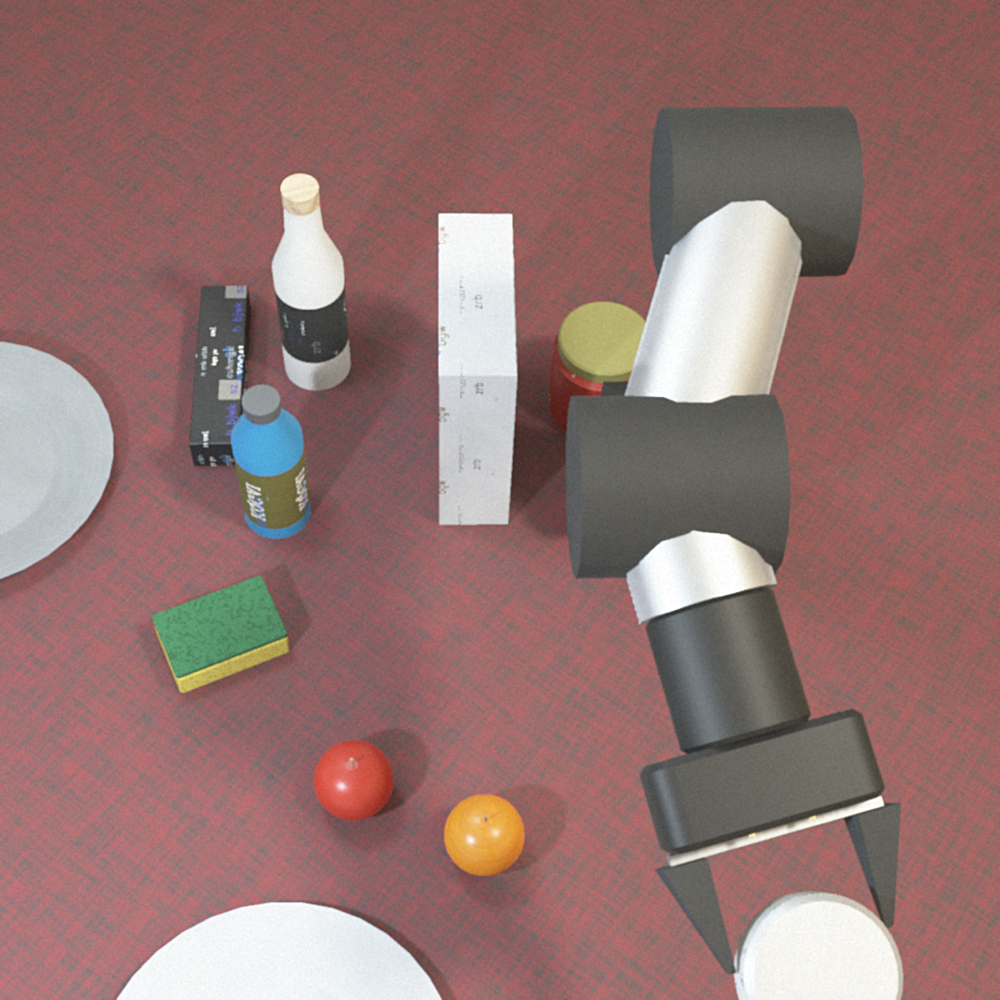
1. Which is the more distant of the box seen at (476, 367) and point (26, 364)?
point (26, 364)
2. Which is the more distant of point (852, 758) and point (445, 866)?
point (445, 866)
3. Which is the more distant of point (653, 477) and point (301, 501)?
point (301, 501)
